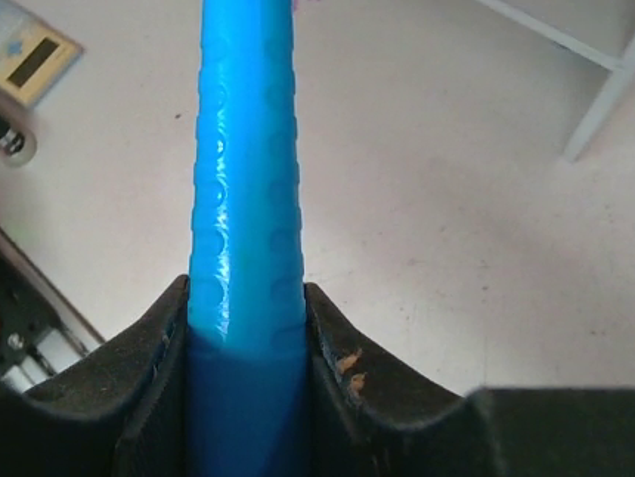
Depth check: which is nearer the camera, the spot at (123, 30) or the spot at (279, 142)? Reply in plain English.

The spot at (279, 142) is nearer.

Find the distance between the spot at (442, 327) and the camera. Reply in plain English.

Depth: 43.4 centimetres.

Find out if the spot at (408, 266) is farther than 100 centimetres from the camera
Reply YES or NO.

NO

Say the depth of the spot at (290, 19). Reply in plain English.

Around 11.4 centimetres.

Is the spot at (149, 448) or is the spot at (46, 186) the farther one from the camera? Reply in plain English.

The spot at (46, 186) is the farther one.

